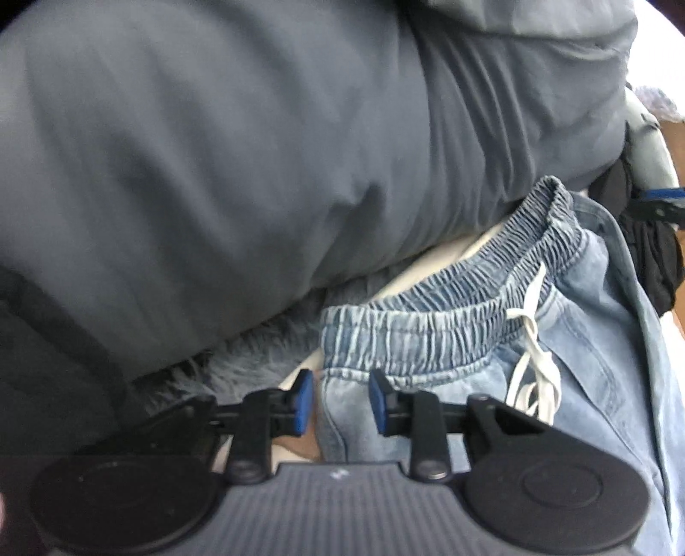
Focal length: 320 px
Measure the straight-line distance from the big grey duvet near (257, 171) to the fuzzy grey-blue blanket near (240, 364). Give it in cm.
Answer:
14.4
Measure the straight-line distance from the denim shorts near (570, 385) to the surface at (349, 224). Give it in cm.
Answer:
22.6
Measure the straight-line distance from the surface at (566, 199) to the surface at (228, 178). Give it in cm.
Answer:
27.5
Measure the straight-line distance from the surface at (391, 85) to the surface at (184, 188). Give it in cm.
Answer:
11.0
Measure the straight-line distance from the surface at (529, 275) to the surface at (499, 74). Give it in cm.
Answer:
14.5
